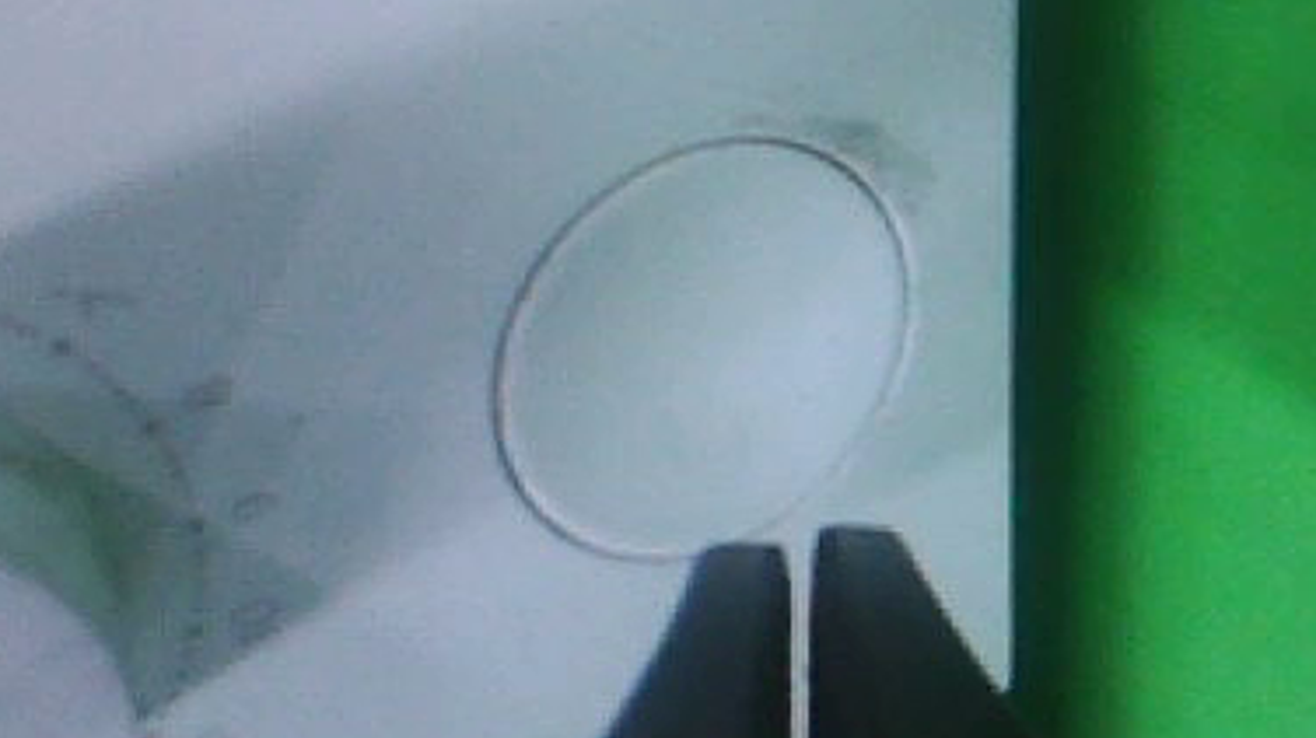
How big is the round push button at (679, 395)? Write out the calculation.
Physical size ≈ 3.5 cm
Edge pixels: (597, 551), (811, 145)
Apparent size = √((811 − 597)² + (551 − 145)²) = 459 px
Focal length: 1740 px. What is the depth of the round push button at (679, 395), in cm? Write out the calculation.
Distance = focal length × physical size ÷ apparent size = 1740 × 3.5 ÷ 459 = 13.3 cm
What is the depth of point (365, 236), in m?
0.12
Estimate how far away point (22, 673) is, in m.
0.10
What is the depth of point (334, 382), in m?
0.12
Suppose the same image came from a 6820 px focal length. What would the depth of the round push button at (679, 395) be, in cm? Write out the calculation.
Distance = focal length × physical size ÷ apparent size = 6820 × 3.5 ÷ 459 = 52.0 cm
